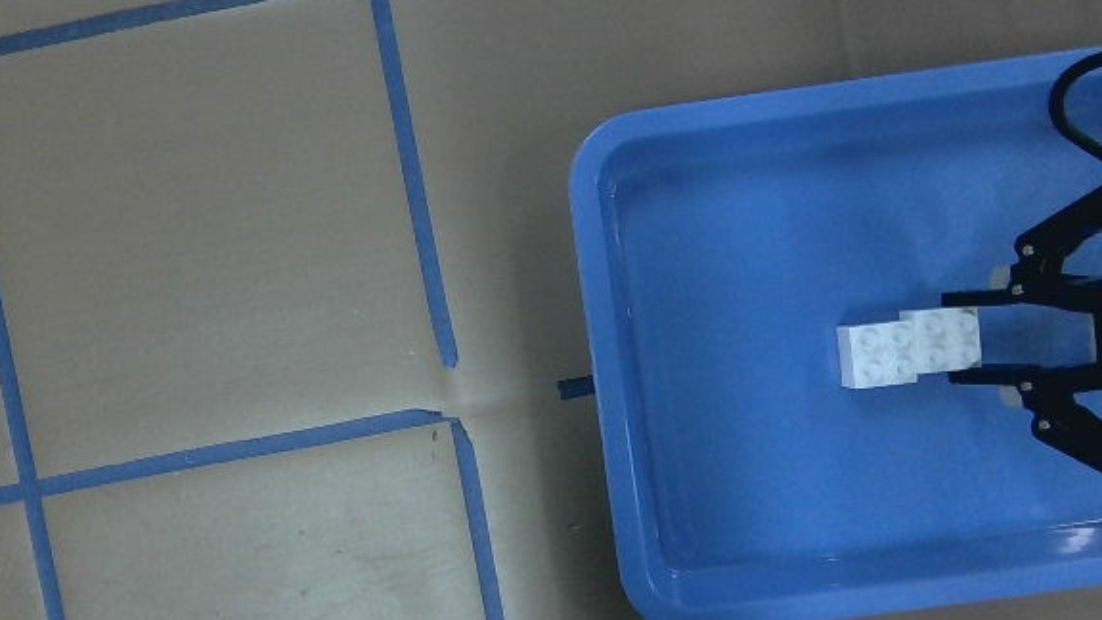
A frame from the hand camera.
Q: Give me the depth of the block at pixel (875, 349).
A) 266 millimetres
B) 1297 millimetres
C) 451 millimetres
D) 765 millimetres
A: C
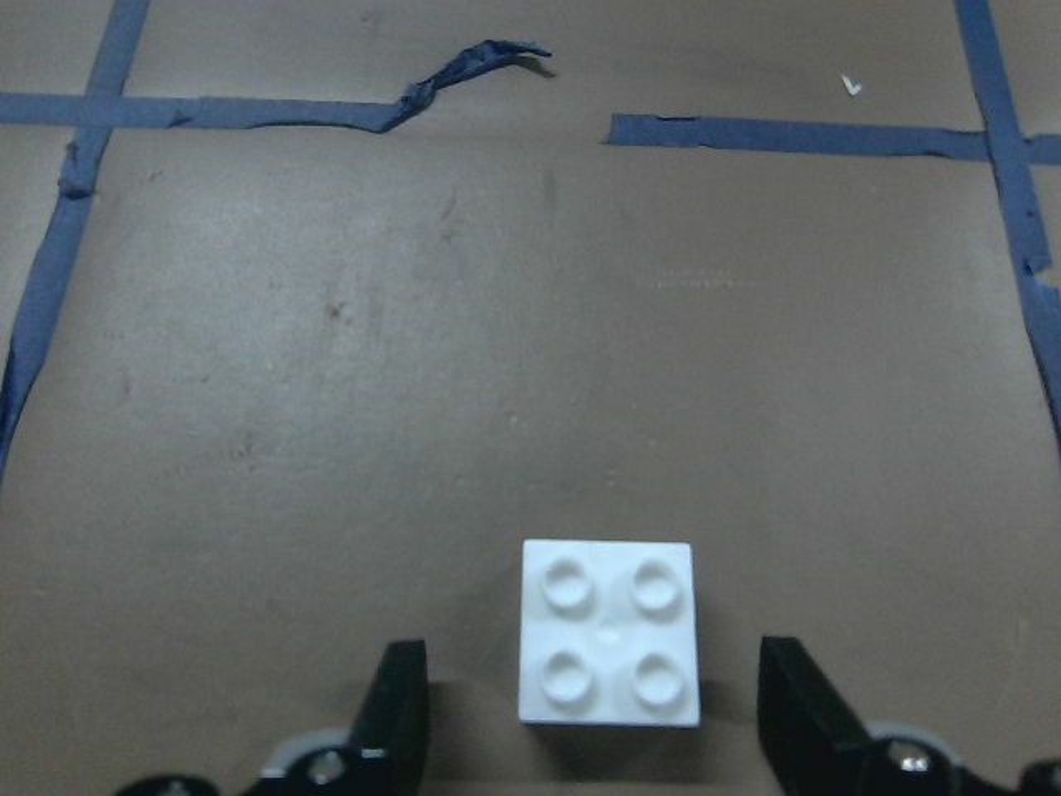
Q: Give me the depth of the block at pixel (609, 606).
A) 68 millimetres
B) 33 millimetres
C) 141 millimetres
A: C
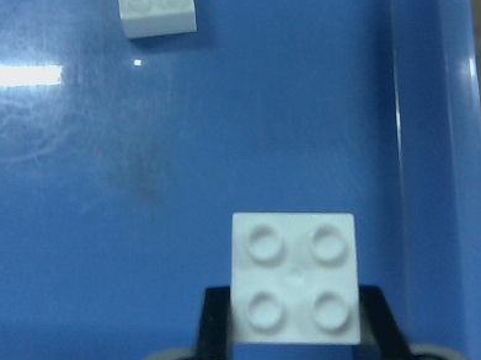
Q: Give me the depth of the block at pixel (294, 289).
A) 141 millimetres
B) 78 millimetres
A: A
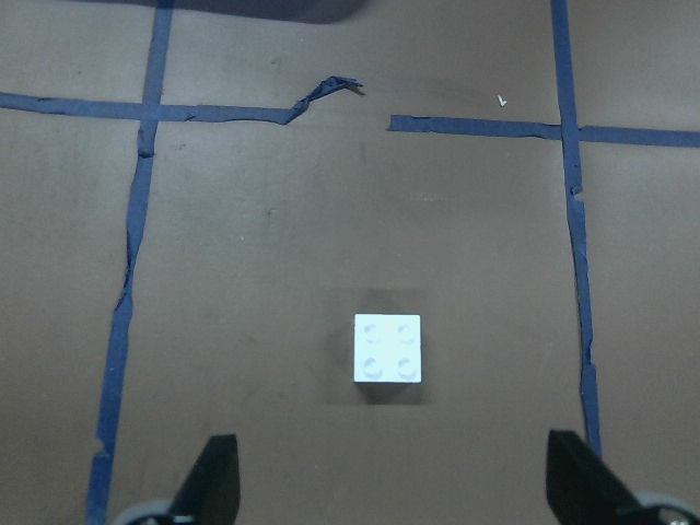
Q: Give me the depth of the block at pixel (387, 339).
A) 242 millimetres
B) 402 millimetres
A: A
